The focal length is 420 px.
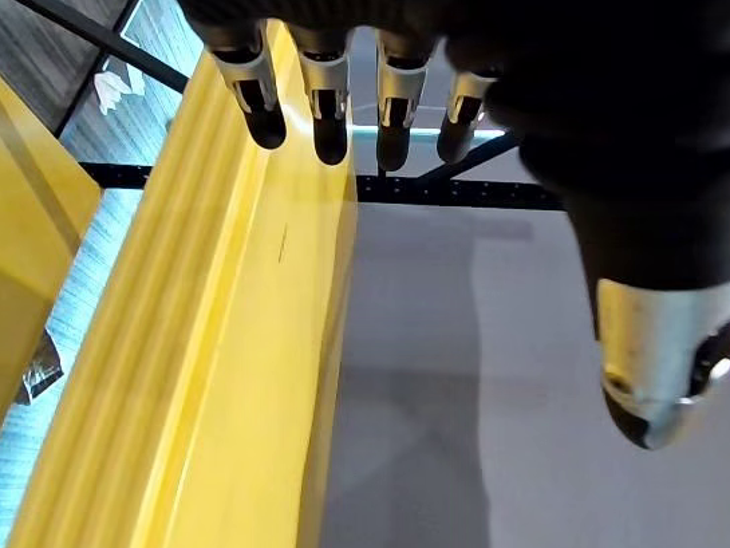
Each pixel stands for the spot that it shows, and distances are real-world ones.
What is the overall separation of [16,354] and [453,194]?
2.223 ft

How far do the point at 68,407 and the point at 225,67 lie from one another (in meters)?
0.121

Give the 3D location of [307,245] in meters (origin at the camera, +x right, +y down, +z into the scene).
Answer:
(-0.044, -0.021, 0.318)

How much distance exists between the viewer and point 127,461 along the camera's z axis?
0.429 ft

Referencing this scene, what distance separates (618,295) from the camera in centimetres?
7.0

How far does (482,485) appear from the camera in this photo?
0.583 m

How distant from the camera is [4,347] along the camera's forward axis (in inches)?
21.96

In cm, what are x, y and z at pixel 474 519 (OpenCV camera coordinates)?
(15.2, 34.0, 56.3)

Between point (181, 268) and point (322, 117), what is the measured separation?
79 millimetres

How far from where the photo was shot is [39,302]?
612 mm

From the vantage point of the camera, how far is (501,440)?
612mm

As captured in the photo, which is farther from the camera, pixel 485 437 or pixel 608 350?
pixel 485 437

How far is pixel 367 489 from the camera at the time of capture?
57.9cm

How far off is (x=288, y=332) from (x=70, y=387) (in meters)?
0.141

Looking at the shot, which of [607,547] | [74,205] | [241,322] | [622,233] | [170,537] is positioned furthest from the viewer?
[74,205]

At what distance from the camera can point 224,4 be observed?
8.1cm

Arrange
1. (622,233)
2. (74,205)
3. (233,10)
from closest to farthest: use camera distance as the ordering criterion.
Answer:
(622,233) < (233,10) < (74,205)

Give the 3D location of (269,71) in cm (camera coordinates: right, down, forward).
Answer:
(-2.9, -6.1, 13.2)

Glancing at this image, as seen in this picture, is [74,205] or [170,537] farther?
[74,205]

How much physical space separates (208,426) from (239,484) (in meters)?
0.056

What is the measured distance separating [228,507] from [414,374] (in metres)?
0.494

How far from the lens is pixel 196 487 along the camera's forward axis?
0.151 meters

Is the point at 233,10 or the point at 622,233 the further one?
the point at 233,10
